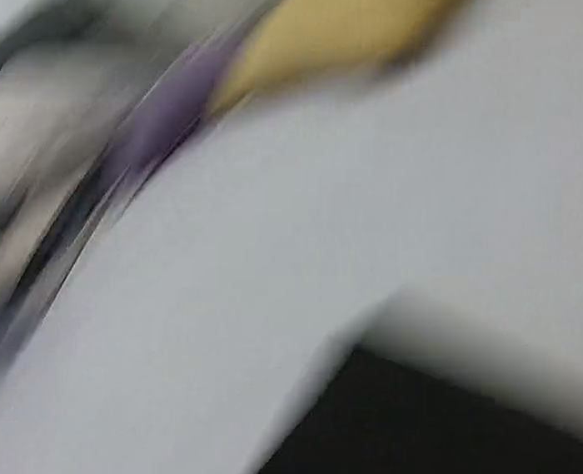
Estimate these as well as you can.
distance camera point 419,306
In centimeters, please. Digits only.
29.8
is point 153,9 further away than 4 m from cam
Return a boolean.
False
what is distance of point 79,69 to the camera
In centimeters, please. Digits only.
139.8
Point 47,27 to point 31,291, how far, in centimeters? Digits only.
147.4
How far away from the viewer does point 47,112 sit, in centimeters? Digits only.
129.5
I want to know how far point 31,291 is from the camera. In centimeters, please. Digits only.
108.8
